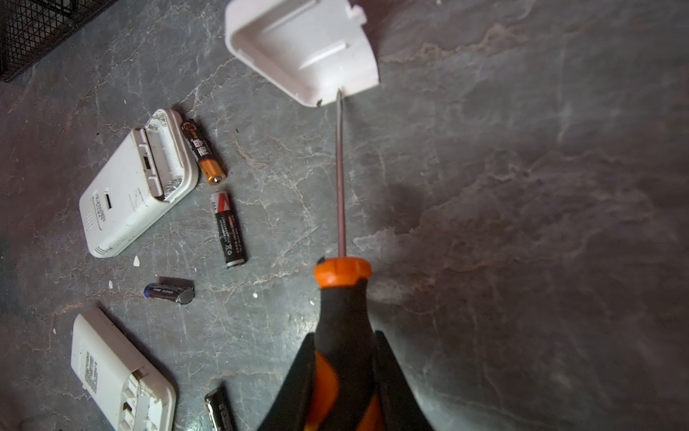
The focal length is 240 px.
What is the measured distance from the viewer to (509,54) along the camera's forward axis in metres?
0.086

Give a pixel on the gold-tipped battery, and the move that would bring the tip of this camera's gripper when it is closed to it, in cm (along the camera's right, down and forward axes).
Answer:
[203, 152], offset (-8.0, -8.2, 4.9)

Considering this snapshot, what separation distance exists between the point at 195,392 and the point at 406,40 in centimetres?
23.3

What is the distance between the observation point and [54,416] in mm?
272

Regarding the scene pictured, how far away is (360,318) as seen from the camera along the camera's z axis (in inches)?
2.88

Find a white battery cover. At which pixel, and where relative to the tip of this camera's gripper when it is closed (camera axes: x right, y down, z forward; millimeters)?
(301, 49), offset (-13, -105, -6)

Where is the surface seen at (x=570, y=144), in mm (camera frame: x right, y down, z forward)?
(76, -20, 80)

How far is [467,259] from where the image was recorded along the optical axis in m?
0.093

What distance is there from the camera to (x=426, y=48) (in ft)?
0.321

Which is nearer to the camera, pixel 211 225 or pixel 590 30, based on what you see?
pixel 590 30

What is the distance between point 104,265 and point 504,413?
0.300m

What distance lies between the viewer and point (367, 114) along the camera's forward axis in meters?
0.109

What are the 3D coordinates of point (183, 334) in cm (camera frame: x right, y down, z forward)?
(-11.0, 8.3, 17.0)

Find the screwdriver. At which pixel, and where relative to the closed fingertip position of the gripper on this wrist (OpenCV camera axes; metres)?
(341, 284), offset (0.001, -0.029, -0.019)

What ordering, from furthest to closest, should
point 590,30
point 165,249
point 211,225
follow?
point 165,249 → point 211,225 → point 590,30

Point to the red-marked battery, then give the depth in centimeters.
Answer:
[228, 229], 13.8 centimeters

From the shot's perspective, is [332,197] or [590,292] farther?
[332,197]

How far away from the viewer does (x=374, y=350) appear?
7.2cm

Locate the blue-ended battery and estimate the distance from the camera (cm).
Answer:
(169, 292), 16.0 cm

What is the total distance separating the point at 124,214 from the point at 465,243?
0.211 m

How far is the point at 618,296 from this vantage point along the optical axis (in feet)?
0.247
